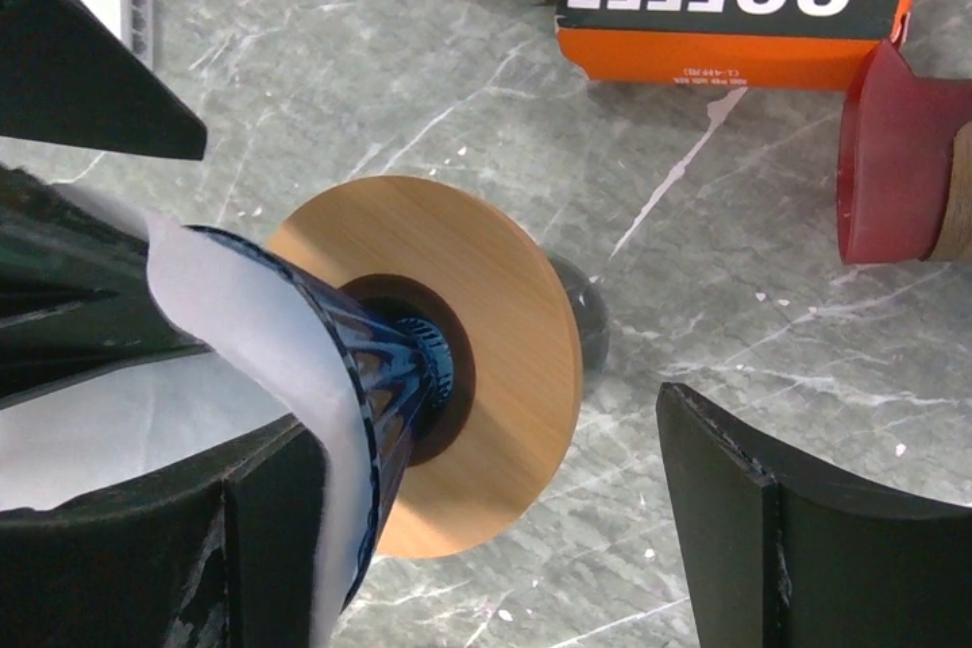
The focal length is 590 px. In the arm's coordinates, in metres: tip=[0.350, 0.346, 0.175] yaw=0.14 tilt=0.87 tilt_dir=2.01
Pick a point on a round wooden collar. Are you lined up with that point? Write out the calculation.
Round wooden collar: at (390, 226)
Spot straight below the gripper: (540, 383)
Offset right in the picture ≈ -0.048 m
Offset up in the picture ≈ 0.046 m
Picture right, in the arm's axes = (cos(yaw), sin(yaw)) = (cos(0.14), sin(0.14)) = (0.990, 0.140)
Picture up, in the arm's axes = (-sin(yaw), cos(yaw)) = (-0.140, 0.990)
Move = offset right * picture right + offset up * picture up = -0.048 * (0.990, 0.140) + 0.046 * (-0.140, 0.990) = (-0.054, 0.039) m
Goal = tip + move = (0.350, 0.346) + (-0.054, 0.039) = (0.296, 0.385) m
Length of the move = sqrt((-0.054)^2 + 0.039^2) = 0.067 m
Lined up (within 0.02 m)? 0.067 >= 0.02, so no
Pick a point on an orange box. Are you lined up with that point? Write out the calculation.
Orange box: at (768, 43)
Spot straight below the gripper: (540, 383)
Offset right in the picture ≈ 0.062 m
Offset up in the picture ≈ 0.123 m
Picture right, in the arm's axes = (cos(yaw), sin(yaw)) = (cos(0.14), sin(0.14)) = (0.990, 0.140)
Picture up, in the arm's axes = (-sin(yaw), cos(yaw)) = (-0.140, 0.990)
Move = offset right * picture right + offset up * picture up = 0.062 * (0.990, 0.140) + 0.123 * (-0.140, 0.990) = (0.044, 0.130) m
Goal = tip + move = (0.350, 0.346) + (0.044, 0.130) = (0.394, 0.476) m
Length of the move = sqrt(0.044^2 + 0.130^2) = 0.137 m
Lined up (within 0.02 m)? 0.137 >= 0.02, so no
